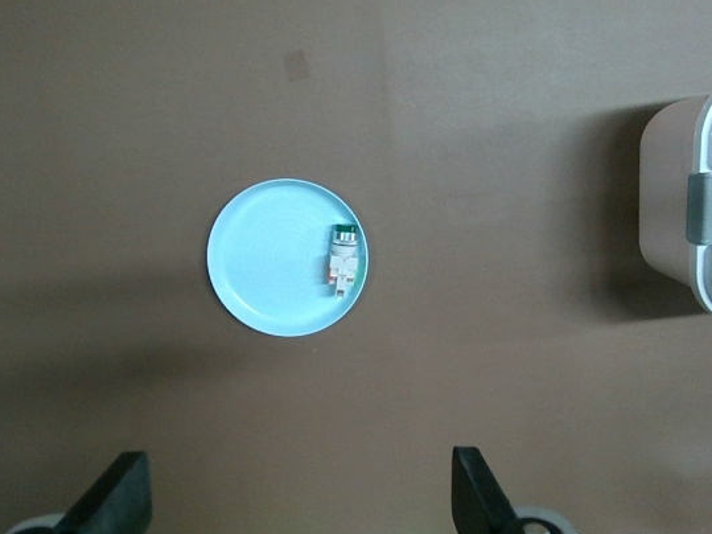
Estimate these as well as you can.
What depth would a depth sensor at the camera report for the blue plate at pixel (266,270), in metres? It's about 0.596 meters away.
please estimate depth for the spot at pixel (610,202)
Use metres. Its depth is about 0.607 meters.
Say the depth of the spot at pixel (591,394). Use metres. I'd say 0.656 meters.
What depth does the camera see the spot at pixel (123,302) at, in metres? Roughly 0.595 meters.
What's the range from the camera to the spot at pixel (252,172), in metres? It's roughly 0.574 meters from the lens.
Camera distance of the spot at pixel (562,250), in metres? 0.615 meters, roughly.
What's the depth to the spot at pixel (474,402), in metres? Estimated at 0.649 meters.
